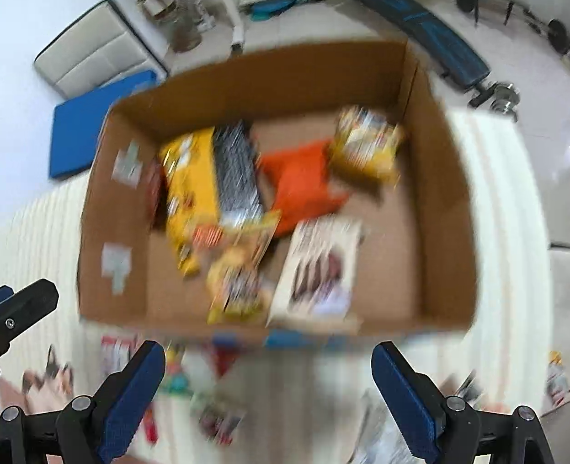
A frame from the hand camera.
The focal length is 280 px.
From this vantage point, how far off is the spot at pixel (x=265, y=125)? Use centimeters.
32.4 centimeters.
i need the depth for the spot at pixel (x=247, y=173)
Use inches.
10.9 inches.
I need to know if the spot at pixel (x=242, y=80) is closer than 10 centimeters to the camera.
No.
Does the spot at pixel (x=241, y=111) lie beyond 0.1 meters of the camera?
Yes.
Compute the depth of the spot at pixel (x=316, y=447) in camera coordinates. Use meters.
0.232 meters.
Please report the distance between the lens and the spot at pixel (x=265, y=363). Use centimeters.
26.7 centimeters.
